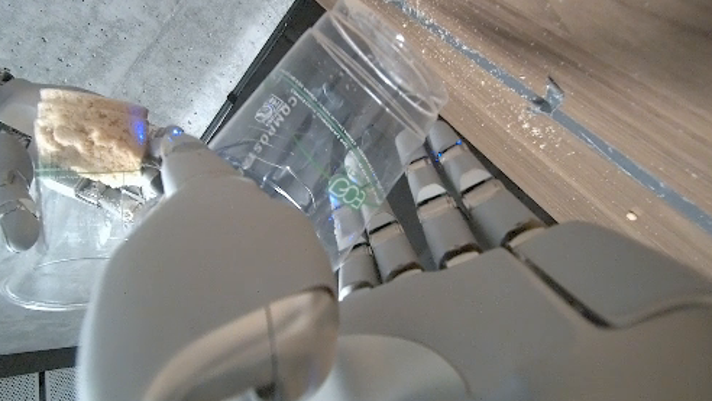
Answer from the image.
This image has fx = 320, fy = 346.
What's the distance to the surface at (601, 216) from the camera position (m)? 0.288
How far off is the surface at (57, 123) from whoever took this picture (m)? 0.199
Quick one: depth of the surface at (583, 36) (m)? 0.143
